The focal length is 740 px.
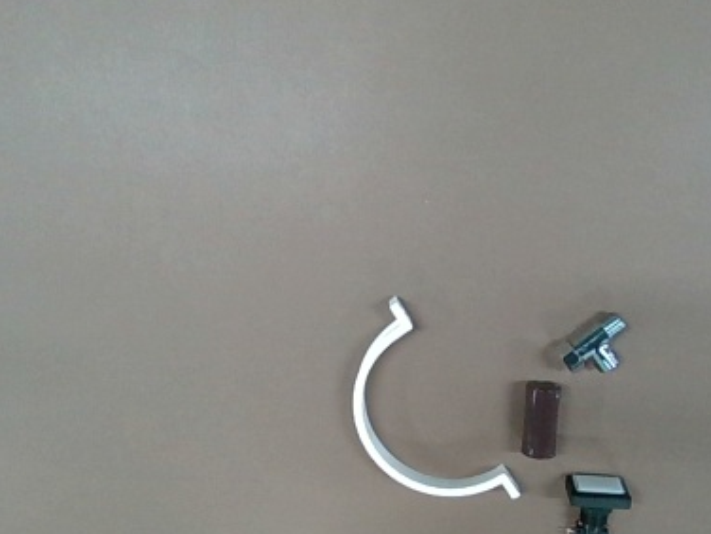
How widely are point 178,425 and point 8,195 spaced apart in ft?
0.801

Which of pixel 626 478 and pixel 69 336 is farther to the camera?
pixel 69 336

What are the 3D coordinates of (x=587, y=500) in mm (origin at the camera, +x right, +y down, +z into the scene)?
(194, 195, 589)

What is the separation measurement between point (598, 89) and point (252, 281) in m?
0.323

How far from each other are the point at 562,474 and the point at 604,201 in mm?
237

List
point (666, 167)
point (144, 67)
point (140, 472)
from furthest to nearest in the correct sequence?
point (140, 472)
point (144, 67)
point (666, 167)

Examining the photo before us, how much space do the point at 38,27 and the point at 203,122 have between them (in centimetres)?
15.4

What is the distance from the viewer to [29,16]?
629 mm

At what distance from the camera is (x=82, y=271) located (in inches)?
25.56

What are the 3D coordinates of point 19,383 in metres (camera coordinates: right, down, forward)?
(-0.302, 0.106, 0.668)

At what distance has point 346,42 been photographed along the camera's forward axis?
603mm

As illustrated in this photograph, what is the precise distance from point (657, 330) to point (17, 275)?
552mm

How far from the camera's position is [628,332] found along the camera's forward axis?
23.69 inches

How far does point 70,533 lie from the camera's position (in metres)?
0.680

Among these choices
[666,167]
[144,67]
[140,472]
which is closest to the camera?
[666,167]

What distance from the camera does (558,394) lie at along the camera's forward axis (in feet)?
1.932

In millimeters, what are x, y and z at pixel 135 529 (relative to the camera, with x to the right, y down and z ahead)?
(-205, 244, 673)

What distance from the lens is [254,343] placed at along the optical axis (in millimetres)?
639

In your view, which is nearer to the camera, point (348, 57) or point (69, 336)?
point (348, 57)

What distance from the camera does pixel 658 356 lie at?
1.971ft

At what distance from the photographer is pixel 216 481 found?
65.8 cm

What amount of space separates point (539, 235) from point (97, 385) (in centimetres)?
40.9

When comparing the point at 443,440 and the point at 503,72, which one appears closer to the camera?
the point at 503,72
